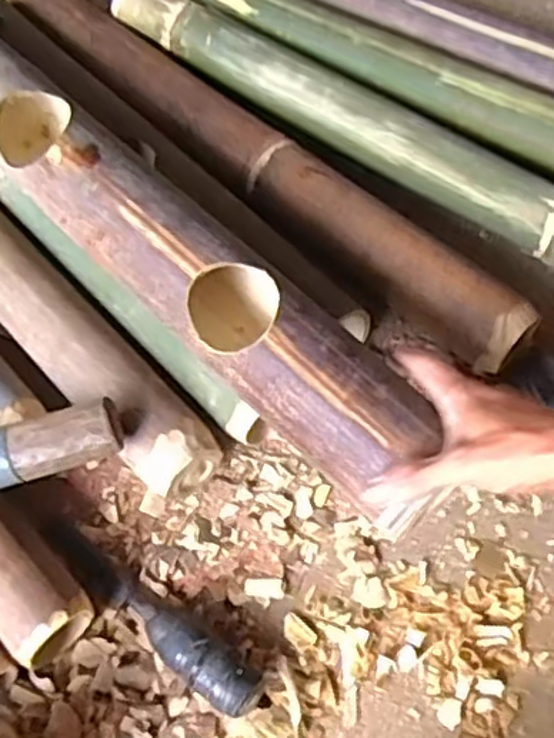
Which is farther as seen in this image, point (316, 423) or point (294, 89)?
point (294, 89)

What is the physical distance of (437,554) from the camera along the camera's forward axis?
0.57 metres

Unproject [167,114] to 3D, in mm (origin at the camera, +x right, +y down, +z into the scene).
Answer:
(-93, -217, 699)

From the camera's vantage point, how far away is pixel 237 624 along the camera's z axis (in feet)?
1.84

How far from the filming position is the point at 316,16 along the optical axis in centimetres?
73.2

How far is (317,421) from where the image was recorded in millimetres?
485

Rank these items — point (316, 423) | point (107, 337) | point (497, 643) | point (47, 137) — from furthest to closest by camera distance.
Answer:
point (47, 137) > point (107, 337) > point (497, 643) > point (316, 423)

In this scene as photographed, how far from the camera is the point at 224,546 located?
0.58 metres

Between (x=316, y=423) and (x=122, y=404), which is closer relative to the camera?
(x=316, y=423)

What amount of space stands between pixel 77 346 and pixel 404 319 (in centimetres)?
25.4

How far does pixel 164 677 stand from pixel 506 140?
0.50 m

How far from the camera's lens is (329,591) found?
1.864 ft

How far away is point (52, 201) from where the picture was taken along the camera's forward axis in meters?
0.58

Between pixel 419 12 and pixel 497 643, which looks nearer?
pixel 497 643

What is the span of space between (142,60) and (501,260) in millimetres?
360

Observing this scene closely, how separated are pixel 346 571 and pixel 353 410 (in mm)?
154

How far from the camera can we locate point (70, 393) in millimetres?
594

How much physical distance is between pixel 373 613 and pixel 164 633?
0.470ft

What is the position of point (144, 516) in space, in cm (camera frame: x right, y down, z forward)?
(-9.7, 10.8, 59.3)

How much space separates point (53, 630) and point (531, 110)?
54.1 centimetres

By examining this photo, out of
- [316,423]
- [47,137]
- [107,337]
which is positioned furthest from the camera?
[47,137]

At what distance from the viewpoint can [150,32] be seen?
0.75m

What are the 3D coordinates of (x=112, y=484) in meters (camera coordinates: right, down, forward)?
(-0.123, 0.086, 0.605)
